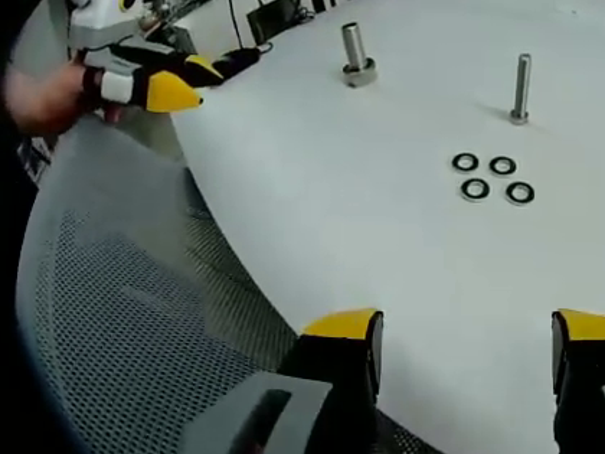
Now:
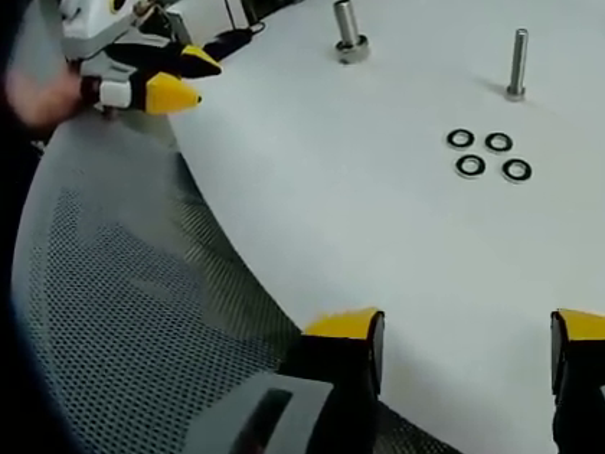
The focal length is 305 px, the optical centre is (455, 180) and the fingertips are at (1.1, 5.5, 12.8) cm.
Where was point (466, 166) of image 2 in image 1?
[470, 189]
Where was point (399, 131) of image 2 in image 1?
[405, 155]
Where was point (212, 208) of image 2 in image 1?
[217, 218]
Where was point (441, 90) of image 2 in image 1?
[446, 114]
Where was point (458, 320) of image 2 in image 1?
[459, 332]
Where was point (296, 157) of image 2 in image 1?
[302, 176]
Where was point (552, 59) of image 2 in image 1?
[554, 83]
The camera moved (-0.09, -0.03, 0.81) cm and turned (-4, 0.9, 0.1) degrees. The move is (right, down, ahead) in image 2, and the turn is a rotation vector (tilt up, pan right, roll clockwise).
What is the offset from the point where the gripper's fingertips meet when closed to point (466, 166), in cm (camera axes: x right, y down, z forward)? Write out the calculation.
In image 1: (470, 189)
Lens distortion: small
With the camera's turn undone = (470, 189) rotated by (4, -0.9, -0.1) degrees = (465, 168)
Disparity in y = 168 - 166 = 2 px, too small to triangulate
Estimated depth ~ 20.4 cm
Right of the camera = (x - centre x) * depth / focal length = (466 - 455) * 20.4 / 305 = 0.7 cm
Down from the camera = (y - centre y) * depth / focal length = (166 - 180) * 20.4 / 305 = -0.9 cm
From the fingertips = (right, down, depth) - fingertips = (0.7, -0.9, 20.4) - (1.1, 5.5, 12.8) = (-0.4, -6.4, 7.6) cm
Between the fingers? no
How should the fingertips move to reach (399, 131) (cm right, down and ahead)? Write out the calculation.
In image 1: (405, 155)
Lens distortion: small
With the camera's turn undone = (405, 155) rotated by (4, -0.9, -0.1) degrees = (400, 133)
Disparity in y = 133 - 131 = 2 px, too small to triangulate
Estimated depth ~ 22.7 cm
Right of the camera = (x - centre x) * depth / focal length = (399 - 455) * 22.7 / 305 = -4.2 cm
Down from the camera = (y - centre y) * depth / focal length = (131 - 180) * 22.7 / 305 = -3.6 cm
From the fingertips = (right, down, depth) - fingertips = (-4.2, -3.6, 22.7) - (1.1, 5.5, 12.8) = (-5.3, -9.1, 9.9) cm
Between the fingers? no
